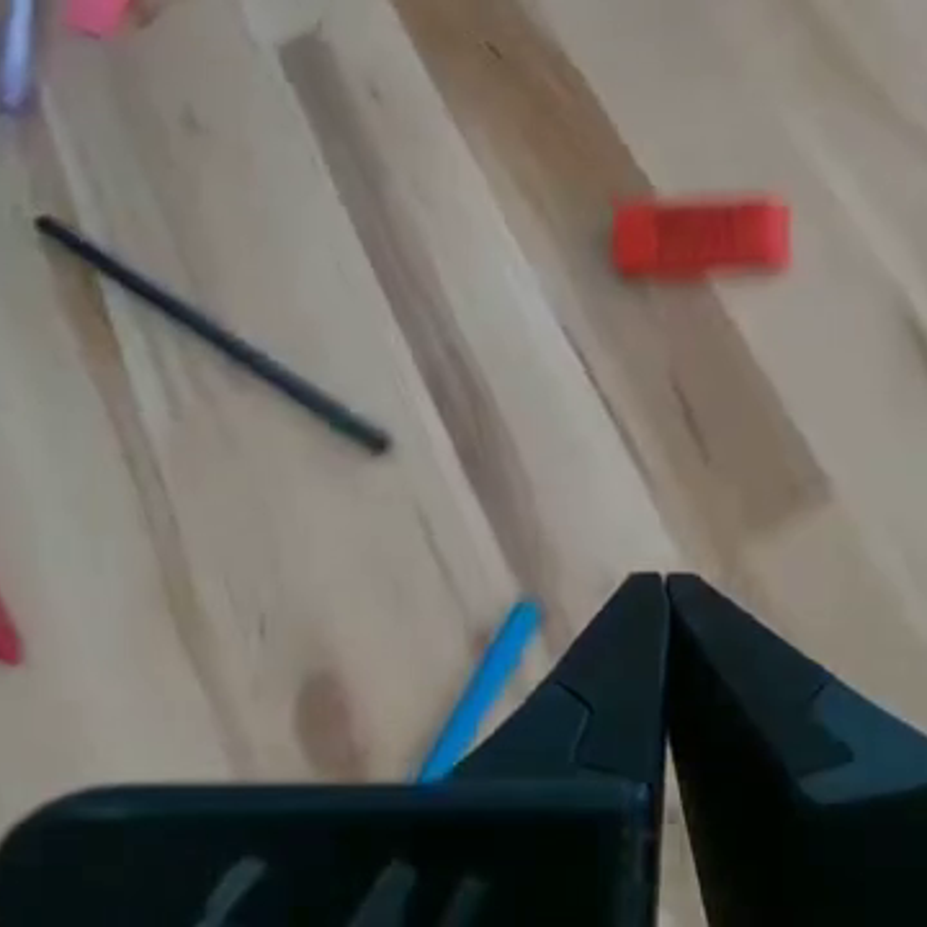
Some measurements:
Which direction, right or left, would a camera pan that heads toward the red eraser at x=693, y=235?
A) right B) left
Answer:
A)
To list the red eraser at x=693, y=235 after the dark pencil at x=338, y=415 when naming things across the image from one edge to the other, which edge, left or right, do you begin at?
A) left B) right
Answer:
A)
